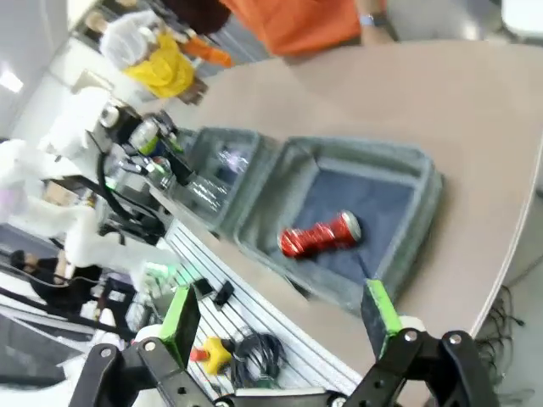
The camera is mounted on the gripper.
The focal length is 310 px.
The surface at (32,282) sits 203.6 cm from the camera.
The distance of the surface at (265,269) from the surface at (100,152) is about 40.3 cm.
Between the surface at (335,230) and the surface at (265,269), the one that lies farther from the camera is the surface at (265,269).
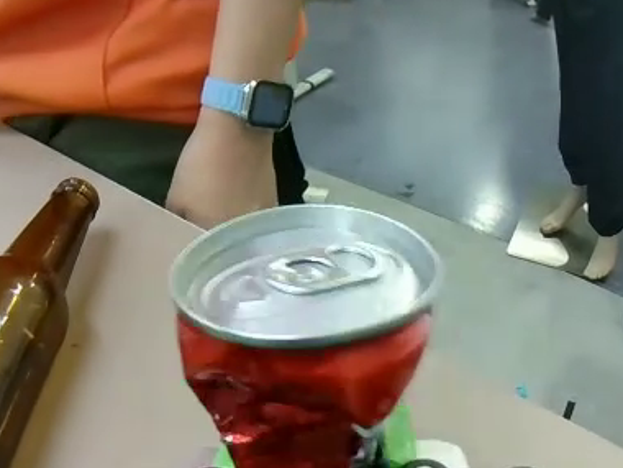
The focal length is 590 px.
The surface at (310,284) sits 9.4 cm from the camera.
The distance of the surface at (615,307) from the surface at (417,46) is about 167.4 cm.
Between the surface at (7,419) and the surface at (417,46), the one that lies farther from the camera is the surface at (417,46).
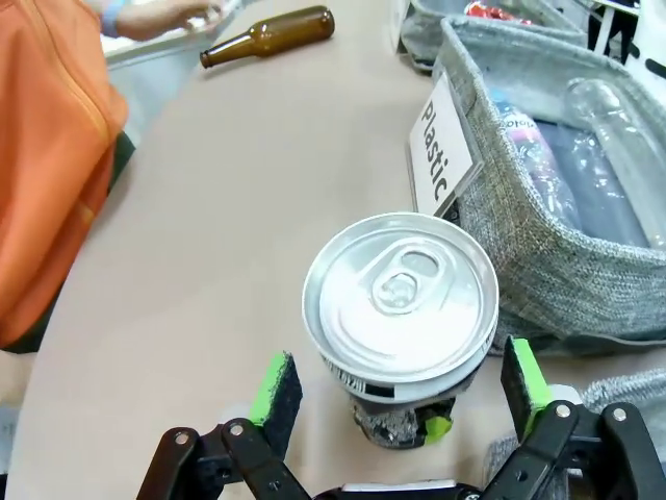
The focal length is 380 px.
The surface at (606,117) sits 27.4 cm from the camera.
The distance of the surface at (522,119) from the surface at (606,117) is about 10.6 cm.
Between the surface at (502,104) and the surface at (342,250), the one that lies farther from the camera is the surface at (502,104).
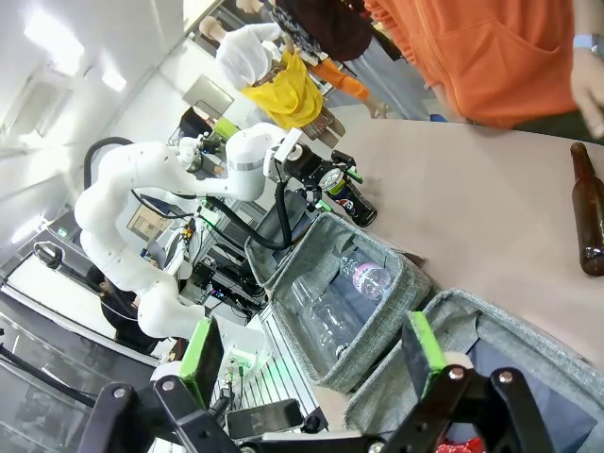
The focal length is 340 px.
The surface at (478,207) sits 50.7 cm from the camera.
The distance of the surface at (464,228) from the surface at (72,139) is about 419.9 cm.
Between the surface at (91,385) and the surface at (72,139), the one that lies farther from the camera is the surface at (72,139).
